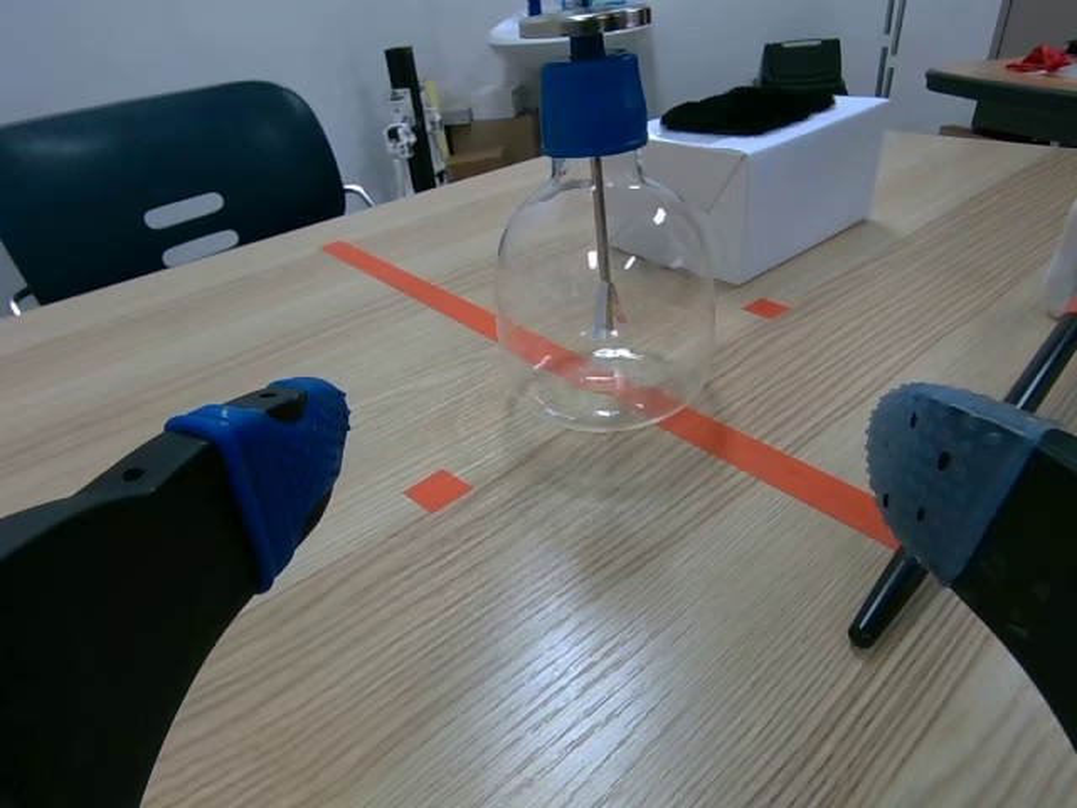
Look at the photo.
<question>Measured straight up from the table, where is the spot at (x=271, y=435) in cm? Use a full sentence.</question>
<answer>Measured up from the table, the spot at (x=271, y=435) is at 11.9 cm.</answer>
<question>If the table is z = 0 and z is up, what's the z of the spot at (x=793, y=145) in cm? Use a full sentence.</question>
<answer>Relative to the table, the height of the spot at (x=793, y=145) is 7.4 cm.</answer>
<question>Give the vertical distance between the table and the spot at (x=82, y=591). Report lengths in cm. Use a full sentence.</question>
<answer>Relative to the table, the height of the spot at (x=82, y=591) is 12.5 cm.</answer>
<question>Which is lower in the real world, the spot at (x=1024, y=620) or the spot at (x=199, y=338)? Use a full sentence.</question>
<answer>Of the spot at (x=1024, y=620) and the spot at (x=199, y=338), the spot at (x=199, y=338) is lower.</answer>
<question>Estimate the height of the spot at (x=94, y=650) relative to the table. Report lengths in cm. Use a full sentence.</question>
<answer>Measured up from the table, the spot at (x=94, y=650) is at 11.8 cm.</answer>
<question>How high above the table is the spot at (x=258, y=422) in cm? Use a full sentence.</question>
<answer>Measured up from the table, the spot at (x=258, y=422) is at 12.2 cm.</answer>
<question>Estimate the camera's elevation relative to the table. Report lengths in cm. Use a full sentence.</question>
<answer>The lens's height over the table is 17.1 cm.</answer>
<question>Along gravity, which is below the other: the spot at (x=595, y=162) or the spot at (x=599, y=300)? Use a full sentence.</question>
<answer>Of the spot at (x=595, y=162) and the spot at (x=599, y=300), the spot at (x=599, y=300) is lower.</answer>
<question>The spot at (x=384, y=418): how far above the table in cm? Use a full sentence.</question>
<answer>Relative to the table, the height of the spot at (x=384, y=418) is 0.0 cm.</answer>
